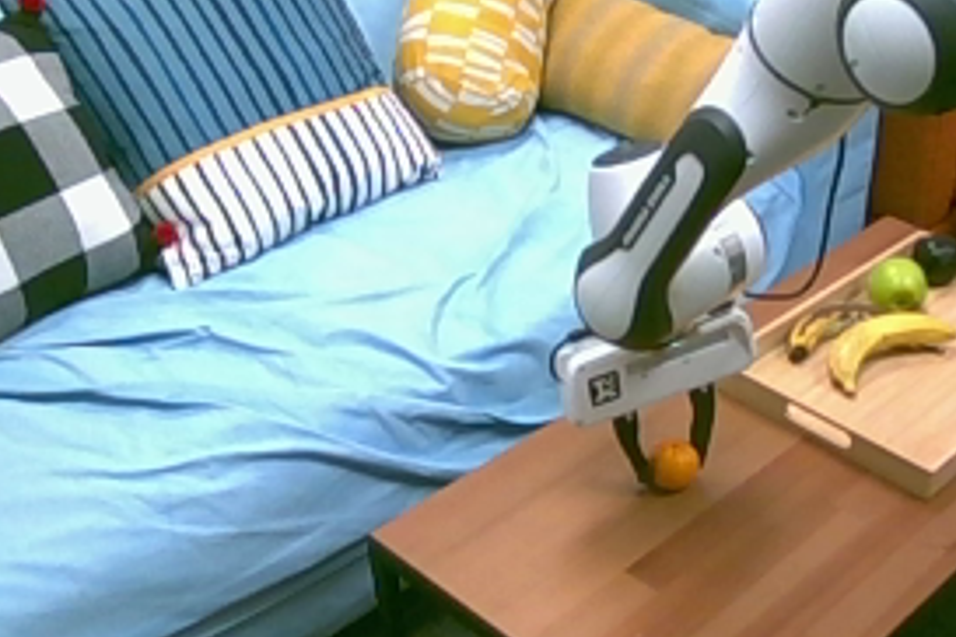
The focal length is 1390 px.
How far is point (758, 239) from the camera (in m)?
1.19
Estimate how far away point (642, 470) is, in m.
1.38
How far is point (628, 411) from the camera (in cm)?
133.6
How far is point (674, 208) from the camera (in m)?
1.06
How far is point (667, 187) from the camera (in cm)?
105.4
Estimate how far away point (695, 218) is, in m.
1.05
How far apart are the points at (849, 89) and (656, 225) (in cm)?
18.9
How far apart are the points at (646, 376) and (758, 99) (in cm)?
39.0
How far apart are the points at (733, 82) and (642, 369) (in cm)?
38.1
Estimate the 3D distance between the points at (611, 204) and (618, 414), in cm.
21.8
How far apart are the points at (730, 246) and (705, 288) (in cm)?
4.4
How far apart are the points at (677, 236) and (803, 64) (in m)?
0.17
